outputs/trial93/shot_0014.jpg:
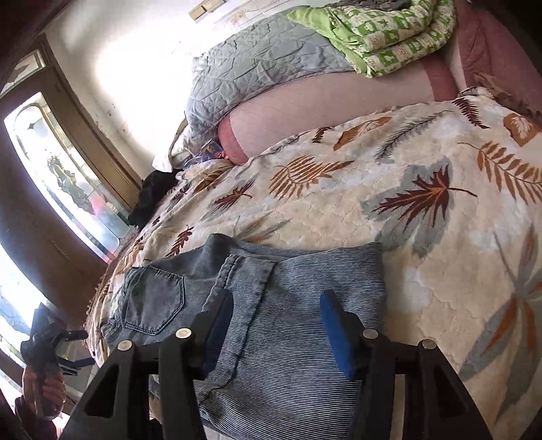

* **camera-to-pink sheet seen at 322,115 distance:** 0.490 metres
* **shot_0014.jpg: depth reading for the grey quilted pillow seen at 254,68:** 0.440 metres
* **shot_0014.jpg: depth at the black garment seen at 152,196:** 0.788 metres
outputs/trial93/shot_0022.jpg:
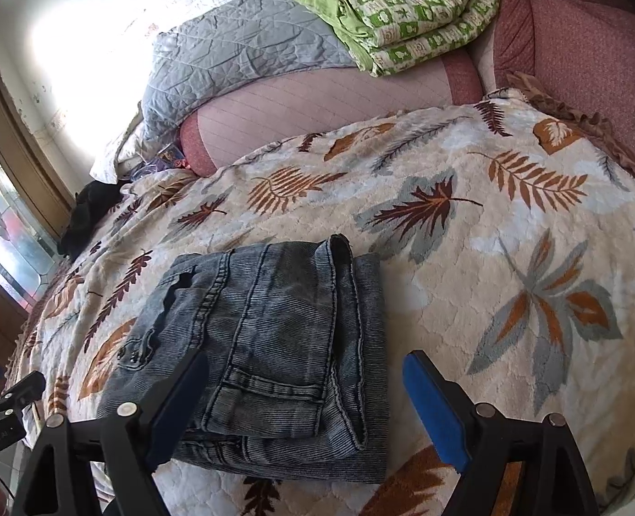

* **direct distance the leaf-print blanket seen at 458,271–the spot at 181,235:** 0.429 metres
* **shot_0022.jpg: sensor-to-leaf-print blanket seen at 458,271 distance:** 0.225 metres
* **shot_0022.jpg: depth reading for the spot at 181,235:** 0.451 metres
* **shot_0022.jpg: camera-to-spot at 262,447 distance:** 0.135 metres
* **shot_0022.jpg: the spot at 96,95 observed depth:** 0.742 metres
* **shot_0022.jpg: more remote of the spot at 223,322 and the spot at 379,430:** the spot at 223,322
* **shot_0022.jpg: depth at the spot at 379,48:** 0.433 metres
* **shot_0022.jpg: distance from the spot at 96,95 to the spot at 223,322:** 1.240 metres
